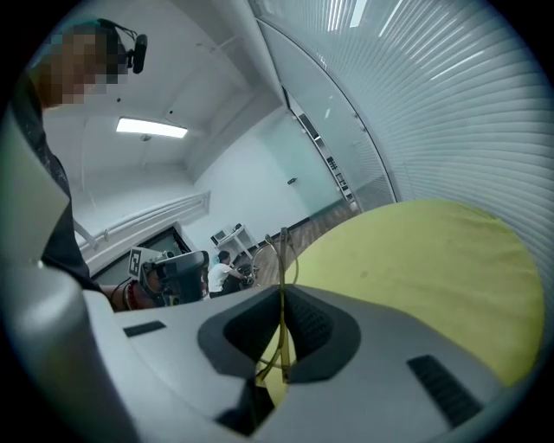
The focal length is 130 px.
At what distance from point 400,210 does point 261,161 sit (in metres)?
2.738

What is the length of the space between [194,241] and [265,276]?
189.7 cm

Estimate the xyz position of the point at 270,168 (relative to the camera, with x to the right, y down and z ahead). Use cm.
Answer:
(-19.7, -111.1, 272.0)

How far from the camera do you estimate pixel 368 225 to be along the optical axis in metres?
0.489

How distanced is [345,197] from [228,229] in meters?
2.842

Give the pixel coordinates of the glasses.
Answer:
(281, 251)

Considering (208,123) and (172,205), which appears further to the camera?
(208,123)

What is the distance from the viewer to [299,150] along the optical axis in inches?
97.93

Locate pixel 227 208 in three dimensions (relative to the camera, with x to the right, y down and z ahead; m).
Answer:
(-1.362, -0.273, 3.255)

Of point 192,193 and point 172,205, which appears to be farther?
point 192,193

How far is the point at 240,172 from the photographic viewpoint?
9.423 feet

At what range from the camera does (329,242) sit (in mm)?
570

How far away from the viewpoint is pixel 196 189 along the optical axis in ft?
10.694

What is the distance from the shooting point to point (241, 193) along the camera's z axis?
3033mm

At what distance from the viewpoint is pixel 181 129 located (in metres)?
1.612

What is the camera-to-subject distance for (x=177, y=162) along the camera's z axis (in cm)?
294.0

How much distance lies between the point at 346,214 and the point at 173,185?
3952 mm

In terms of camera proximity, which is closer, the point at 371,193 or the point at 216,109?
the point at 371,193
